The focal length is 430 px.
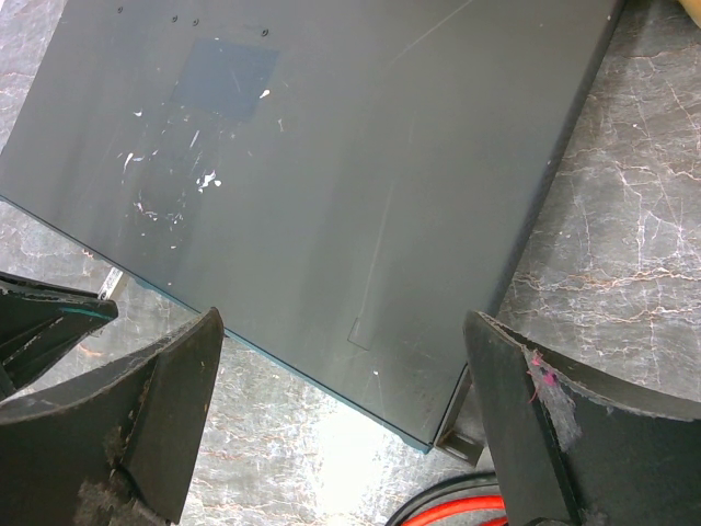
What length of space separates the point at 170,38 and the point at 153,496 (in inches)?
12.96

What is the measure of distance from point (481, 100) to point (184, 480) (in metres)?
0.207

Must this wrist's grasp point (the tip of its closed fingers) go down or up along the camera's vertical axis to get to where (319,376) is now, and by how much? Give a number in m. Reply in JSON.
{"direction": "down", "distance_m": 0.038}

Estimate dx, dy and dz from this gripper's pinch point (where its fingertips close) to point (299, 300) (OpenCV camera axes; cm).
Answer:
(-2.5, 0.0, 8.8)

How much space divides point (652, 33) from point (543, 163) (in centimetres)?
11.1

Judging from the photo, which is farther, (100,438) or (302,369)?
(302,369)

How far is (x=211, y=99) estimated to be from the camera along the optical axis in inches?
11.49

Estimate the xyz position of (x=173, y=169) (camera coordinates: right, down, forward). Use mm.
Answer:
(-121, -65, 294)

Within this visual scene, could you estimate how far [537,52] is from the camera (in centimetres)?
20.9

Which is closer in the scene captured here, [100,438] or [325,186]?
[100,438]

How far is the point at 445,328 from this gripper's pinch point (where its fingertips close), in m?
0.072

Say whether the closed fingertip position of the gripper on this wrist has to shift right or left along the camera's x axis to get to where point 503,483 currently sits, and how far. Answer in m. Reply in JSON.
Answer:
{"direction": "right", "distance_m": 0.044}

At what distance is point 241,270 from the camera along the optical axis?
0.256m

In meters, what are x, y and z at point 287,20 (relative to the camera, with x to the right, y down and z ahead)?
(-0.040, -0.159, 0.278)

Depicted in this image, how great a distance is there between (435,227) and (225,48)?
0.202 meters

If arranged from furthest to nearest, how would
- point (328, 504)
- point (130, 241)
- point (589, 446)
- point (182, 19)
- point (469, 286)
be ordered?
1. point (182, 19)
2. point (130, 241)
3. point (328, 504)
4. point (469, 286)
5. point (589, 446)

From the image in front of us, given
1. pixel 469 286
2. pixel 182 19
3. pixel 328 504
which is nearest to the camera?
pixel 469 286

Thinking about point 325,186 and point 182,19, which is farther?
point 182,19

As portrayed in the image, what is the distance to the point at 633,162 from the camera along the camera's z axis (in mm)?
222

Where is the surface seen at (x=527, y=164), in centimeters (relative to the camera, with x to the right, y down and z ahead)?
(8.5, -4.7, 20.1)

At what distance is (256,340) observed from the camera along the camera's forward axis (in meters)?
0.243

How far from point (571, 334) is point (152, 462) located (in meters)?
0.201

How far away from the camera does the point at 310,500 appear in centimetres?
25.8

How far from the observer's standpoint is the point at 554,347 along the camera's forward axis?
221 mm

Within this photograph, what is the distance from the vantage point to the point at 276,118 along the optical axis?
10.49 inches

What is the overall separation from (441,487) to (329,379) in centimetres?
8.4

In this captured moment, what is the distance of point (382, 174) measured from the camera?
0.756 feet
